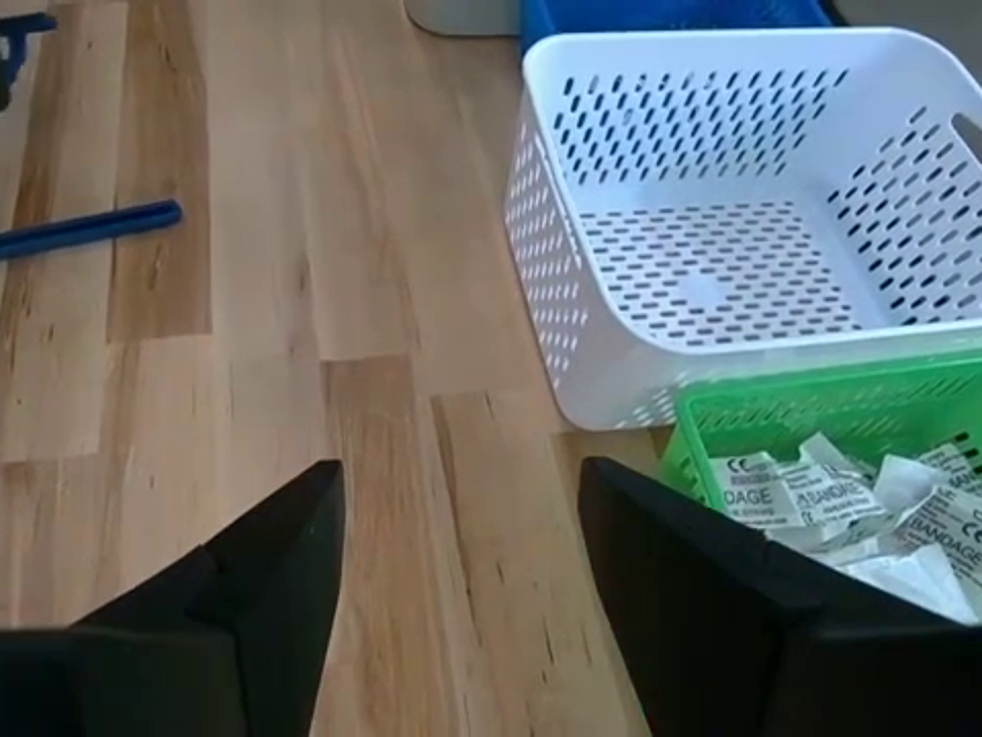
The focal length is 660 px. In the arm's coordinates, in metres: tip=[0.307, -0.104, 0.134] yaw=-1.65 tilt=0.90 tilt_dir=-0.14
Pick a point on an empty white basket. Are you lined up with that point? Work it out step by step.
Empty white basket: at (764, 226)
Where the gripper would land if it went straight down: (408, 633)
Error right in the image ≈ 0.181 m
Error up in the image ≈ 0.198 m
Image right, in the arm's axes = (cos(yaw), sin(yaw)) = (cos(-1.65), sin(-1.65)) = (-0.079, -0.997)
Image up, in the arm's axes = (-sin(yaw), cos(yaw)) = (0.997, -0.079)
Move = error right × image right + error up × image up = 0.181 × (-0.079, -0.997) + 0.198 × (0.997, -0.079) = (0.183, -0.196) m
New position = tip + move = (0.307, -0.104) + (0.183, -0.196) = (0.490, -0.300) m
Distance to move = √(0.183² + (-0.196)²) = 0.268 m
Lined up (within 0.02 m)? 0.268 ≥ 0.02, so no
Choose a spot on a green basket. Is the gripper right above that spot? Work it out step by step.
Green basket: at (888, 482)
Where the gripper would land if it went straight down: (408, 633)
Error right in the image ≈ 0.181 m
Error up in the image ≈ 0.053 m
Image right, in the arm's axes = (cos(yaw), sin(yaw)) = (cos(-1.65), sin(-1.65)) = (-0.079, -0.997)
Image up, in the arm's axes = (-sin(yaw), cos(yaw)) = (0.997, -0.079)
Move = error right × image right + error up × image up = 0.181 × (-0.079, -0.997) + 0.053 × (0.997, -0.079) = (0.039, -0.185) m
New position = tip + move = (0.307, -0.104) + (0.039, -0.185) = (0.346, -0.289) m
Distance to move = √(0.039² + (-0.185)²) = 0.189 m
Lined up (within 0.02 m)? 0.189 ≥ 0.02, so no
